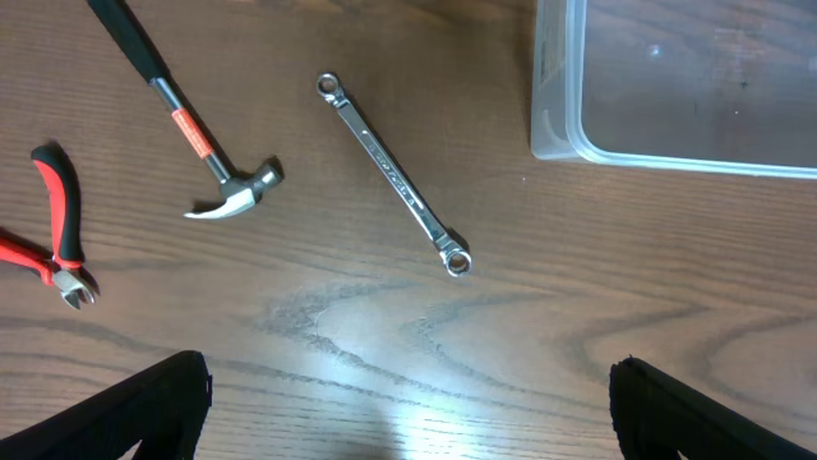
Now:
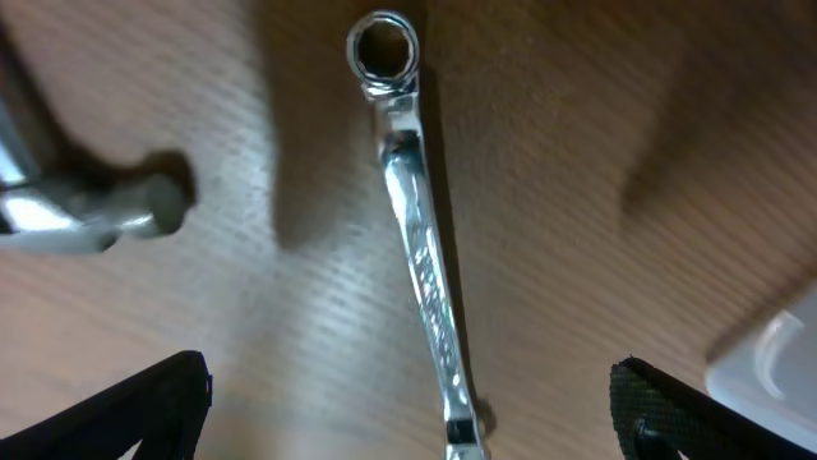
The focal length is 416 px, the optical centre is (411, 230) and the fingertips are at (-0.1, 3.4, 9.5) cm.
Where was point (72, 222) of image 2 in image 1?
[246, 191]
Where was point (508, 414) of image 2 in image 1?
[466, 231]
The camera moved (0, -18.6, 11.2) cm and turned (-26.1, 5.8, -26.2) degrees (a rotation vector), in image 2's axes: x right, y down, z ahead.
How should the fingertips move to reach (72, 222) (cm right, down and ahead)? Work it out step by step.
Match in image 1: (246, 191)
Lens distortion: small
With the camera's turn undone = (246, 191) rotated by (26.1, -5.8, 26.2) degrees = (248, -133)
Parallax in y = -133 - 222 = -355 px
Pixels from centre = -133 - 230 = -363 px
Depth = (focal length * move down - pixels from centre * move ahead) / parallax = (416 * (-18.6) - (-363) * 11.2) / (-355) = (-7737.6 - (-4065.6)) / (-355) = -3672 / (-355) = 10.3 cm
Right of the camera = (x - centre x) * depth / focal length = (72 - 411) * 10.3 / 416 = -8.4 cm
Down from the camera = (y - centre y) * depth / focal length = (222 - 230) * 10.3 / 416 = -0.2 cm
Offset = (right, down, depth) - fingertips = (-8.4, -0.2, 10.3) - (-0.1, 3.4, 9.5) = (-8.3, -3.6, 0.8) cm
Between the fingers? no
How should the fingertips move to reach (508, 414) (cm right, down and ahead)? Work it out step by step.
Match in image 1: (466, 231)
Lens distortion: small
With the camera's turn undone = (466, 231) rotated by (26.1, -5.8, 26.2) degrees = (467, 54)
Parallax in y = 54 - 414 = -360 px
Pixels from centre = 54 - 230 = -176 px
Depth = (focal length * move down - pixels from centre * move ahead) / parallax = (416 * (-18.6) - (-176) * 11.2) / (-360) = (-7737.6 - (-1971.2)) / (-360) = -5766.4 / (-360) = 16.0 cm
Right of the camera = (x - centre x) * depth / focal length = (508 - 411) * 16.0 / 416 = 3.7 cm
Down from the camera = (y - centre y) * depth / focal length = (414 - 230) * 16.0 / 416 = 7.1 cm
Offset = (right, down, depth) - fingertips = (3.7, 7.1, 16.0) - (-0.1, 3.4, 9.5) = (3.8, 3.7, 6.5) cm
Between the fingers? no
